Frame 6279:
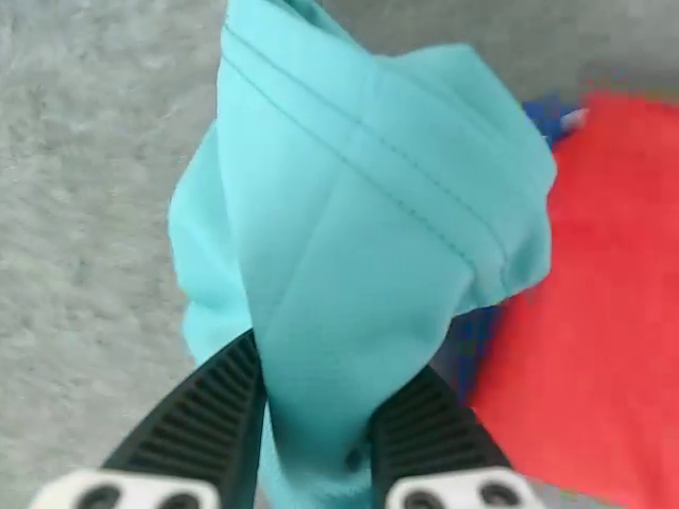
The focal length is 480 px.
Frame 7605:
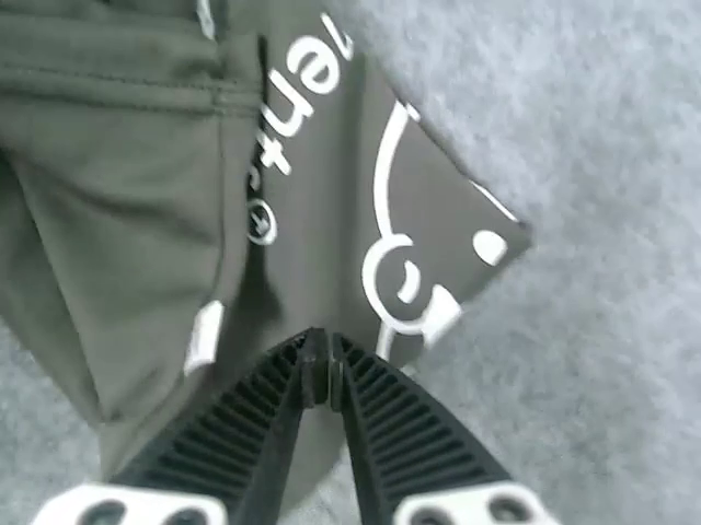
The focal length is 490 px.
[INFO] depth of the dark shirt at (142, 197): 5.7 inches
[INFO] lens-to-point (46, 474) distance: 6.2 inches
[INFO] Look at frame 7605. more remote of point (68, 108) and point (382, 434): point (68, 108)
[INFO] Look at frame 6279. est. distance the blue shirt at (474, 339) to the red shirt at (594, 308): 2.1 inches
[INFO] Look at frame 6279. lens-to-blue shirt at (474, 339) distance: 8.6 inches
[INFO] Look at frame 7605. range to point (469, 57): 6.6 inches
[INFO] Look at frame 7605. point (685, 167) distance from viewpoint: 7.3 inches
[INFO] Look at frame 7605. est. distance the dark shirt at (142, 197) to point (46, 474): 3.8 inches
